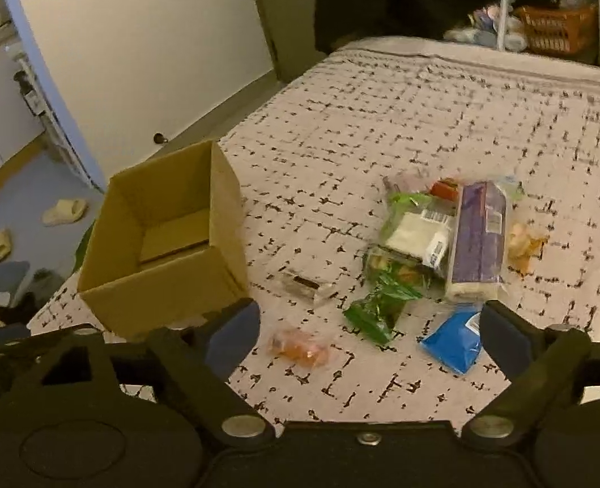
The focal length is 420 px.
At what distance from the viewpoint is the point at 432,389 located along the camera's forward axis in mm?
299

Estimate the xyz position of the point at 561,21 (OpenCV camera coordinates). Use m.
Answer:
(0.436, -0.379, 0.549)

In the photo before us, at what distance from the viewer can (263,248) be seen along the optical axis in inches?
18.99

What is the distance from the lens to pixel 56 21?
1079 mm

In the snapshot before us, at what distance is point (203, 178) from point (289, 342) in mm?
258

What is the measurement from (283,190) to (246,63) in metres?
1.373

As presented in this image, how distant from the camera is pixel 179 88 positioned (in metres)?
1.524

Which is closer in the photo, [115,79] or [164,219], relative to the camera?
[164,219]

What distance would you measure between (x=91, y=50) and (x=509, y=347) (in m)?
1.517

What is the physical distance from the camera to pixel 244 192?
0.563 metres

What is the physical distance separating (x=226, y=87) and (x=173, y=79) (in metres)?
0.264

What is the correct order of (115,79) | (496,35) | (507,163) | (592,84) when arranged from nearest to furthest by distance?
(507,163) < (592,84) < (496,35) < (115,79)

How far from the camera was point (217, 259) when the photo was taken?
369 mm

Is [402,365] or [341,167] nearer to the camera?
[402,365]

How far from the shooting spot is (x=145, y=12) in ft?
4.243

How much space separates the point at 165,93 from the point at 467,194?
141.2 cm

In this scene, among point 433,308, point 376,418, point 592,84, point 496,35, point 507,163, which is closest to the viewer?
point 376,418

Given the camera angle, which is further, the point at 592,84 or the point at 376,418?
the point at 592,84

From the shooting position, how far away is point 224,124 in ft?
5.537

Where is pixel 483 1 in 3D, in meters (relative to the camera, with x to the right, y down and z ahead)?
(0.368, -0.504, 0.718)

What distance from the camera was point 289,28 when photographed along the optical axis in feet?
5.262

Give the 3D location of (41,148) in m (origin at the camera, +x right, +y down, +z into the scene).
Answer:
(-1.579, -0.512, 2.157)
